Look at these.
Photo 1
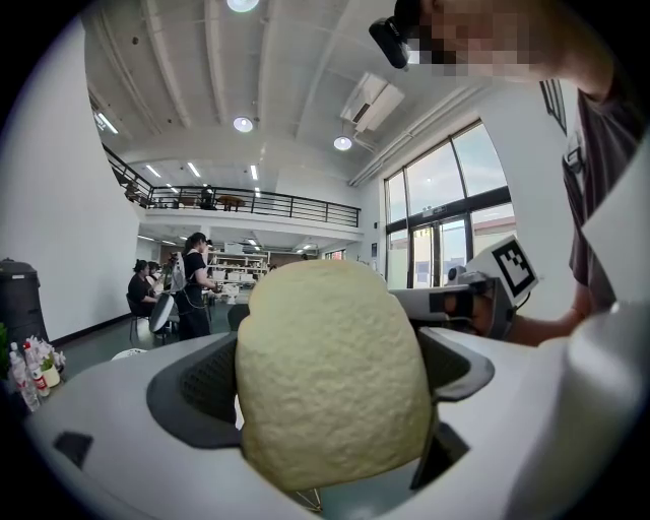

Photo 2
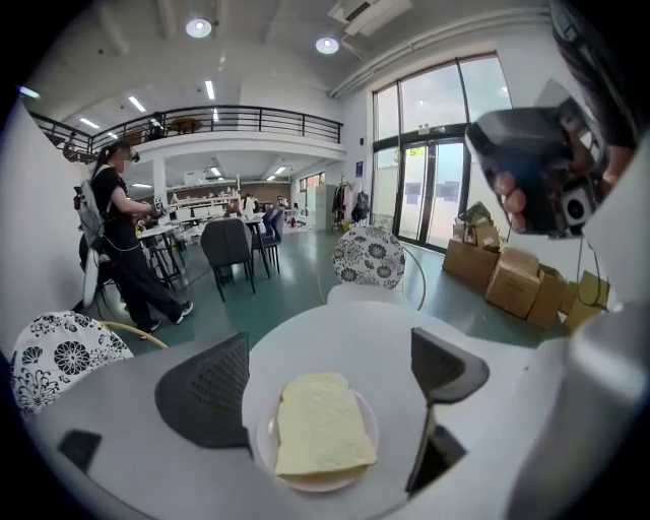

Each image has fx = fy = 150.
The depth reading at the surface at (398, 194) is 11 ft.
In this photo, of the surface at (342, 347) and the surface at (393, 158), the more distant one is the surface at (393, 158).
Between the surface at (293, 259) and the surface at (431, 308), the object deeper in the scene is the surface at (293, 259).
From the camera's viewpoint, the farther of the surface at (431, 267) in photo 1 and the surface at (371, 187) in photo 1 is the surface at (371, 187) in photo 1.
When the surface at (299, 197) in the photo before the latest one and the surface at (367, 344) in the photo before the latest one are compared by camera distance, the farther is the surface at (299, 197) in the photo before the latest one.
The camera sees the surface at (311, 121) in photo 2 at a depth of 12 ft.
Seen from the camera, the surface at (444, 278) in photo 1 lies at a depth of 9 ft.
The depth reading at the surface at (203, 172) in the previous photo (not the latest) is 18 ft.
